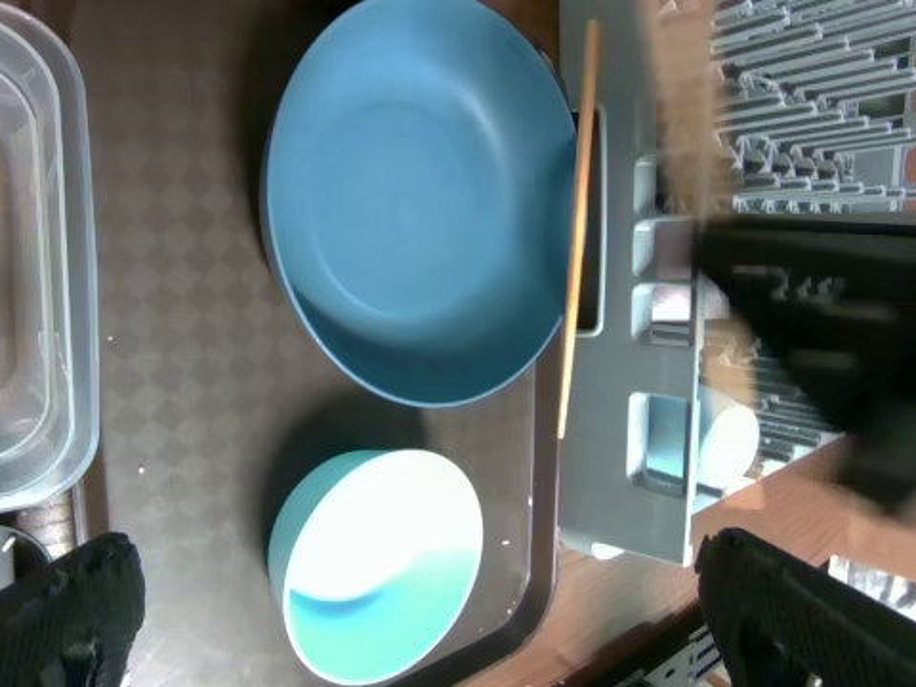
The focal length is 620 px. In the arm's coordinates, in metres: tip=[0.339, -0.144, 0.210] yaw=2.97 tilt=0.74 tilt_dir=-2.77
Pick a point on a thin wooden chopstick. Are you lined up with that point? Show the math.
Thin wooden chopstick: pixel (579, 199)
Where the gripper would land if it went straight down: (103, 379)
Error right in the image ≈ 0.236 m
Error up in the image ≈ 0.091 m
Image right, in the arm's axes = (cos(yaw), sin(yaw)) = (cos(2.97), sin(2.97)) = (-0.985, 0.171)
Image up, in the arm's axes = (-sin(yaw), cos(yaw)) = (-0.171, -0.985)
Move = error right × image right + error up × image up = 0.236 × (-0.985, 0.171) + 0.091 × (-0.171, -0.985) = (-0.248, -0.049) m
New position = tip + move = (0.339, -0.144) + (-0.248, -0.049) = (0.091, -0.193) m
Distance to move = √((-0.248)² + (-0.049)²) = 0.253 m
Lined up (within 0.02 m)? 0.253 ≥ 0.02, so no
